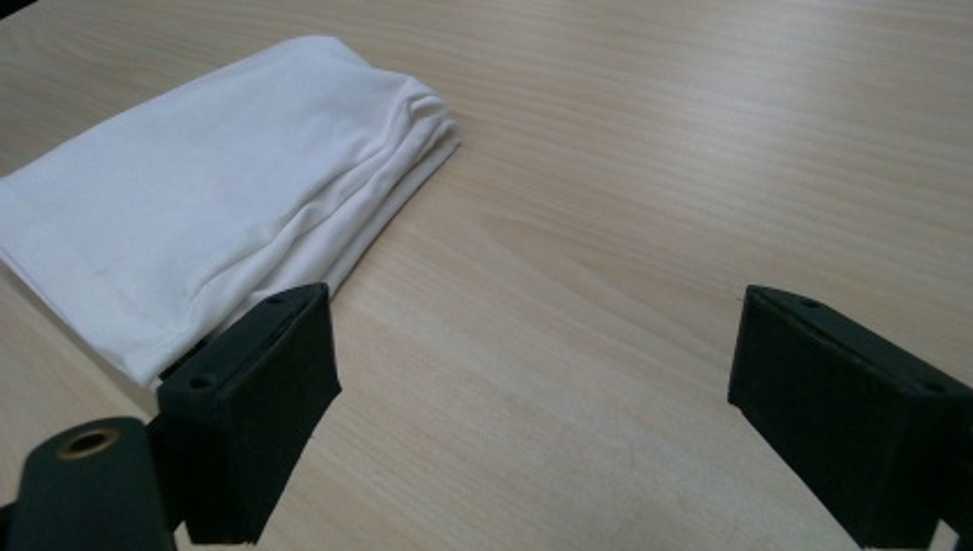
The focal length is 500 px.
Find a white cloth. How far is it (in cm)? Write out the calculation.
Position in the image: (221, 198)
Edge pixels: (41, 297), (432, 94)
Size in the image = sqrt((432 - 41)^2 + (297 - 94)^2) = 441 px
Actual size: about 18.1 cm
Depth = focal length * actual size / size in the image = 500 * 18.1 / 441 = 20.5 cm
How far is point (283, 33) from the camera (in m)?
0.36
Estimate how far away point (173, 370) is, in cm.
16.7
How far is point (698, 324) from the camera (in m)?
0.18
